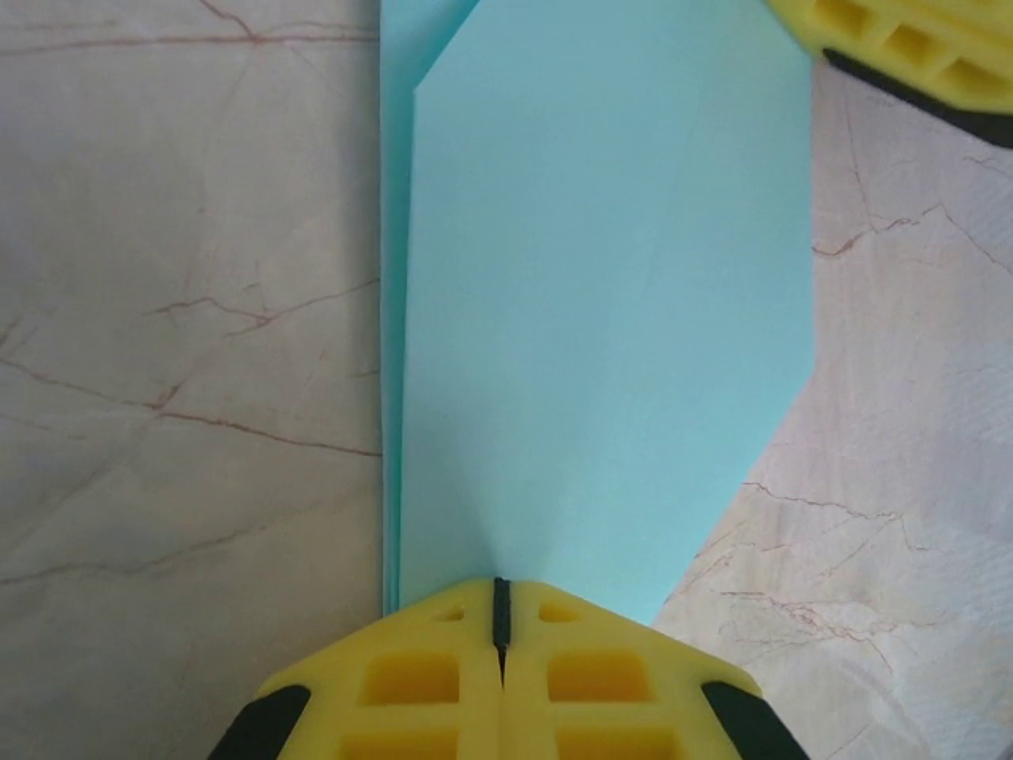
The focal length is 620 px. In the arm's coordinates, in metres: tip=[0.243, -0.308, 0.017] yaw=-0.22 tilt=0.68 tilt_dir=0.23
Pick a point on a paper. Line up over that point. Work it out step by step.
Paper: pixel (600, 301)
Where the gripper would land: (489, 607)
Offset right in the picture ≈ 0.025 m
Offset up in the picture ≈ 0.045 m
Picture right, in the arm's axes = (cos(yaw), sin(yaw)) = (cos(-0.22), sin(-0.22)) = (0.976, -0.218)
Picture up, in the arm's axes = (-sin(yaw), cos(yaw)) = (0.218, 0.976)
Move = offset right * picture right + offset up * picture up = 0.025 * (0.976, -0.218) + 0.045 * (0.218, 0.976) = (0.034, 0.038) m
Target = tip + move = (0.243, -0.308) + (0.034, 0.038) = (0.277, -0.270) m
Length of the move = sqrt(0.034^2 + 0.038^2) = 0.051 m
Lined up to begin with (within 0.02 m)? 0.051 >= 0.02, so no
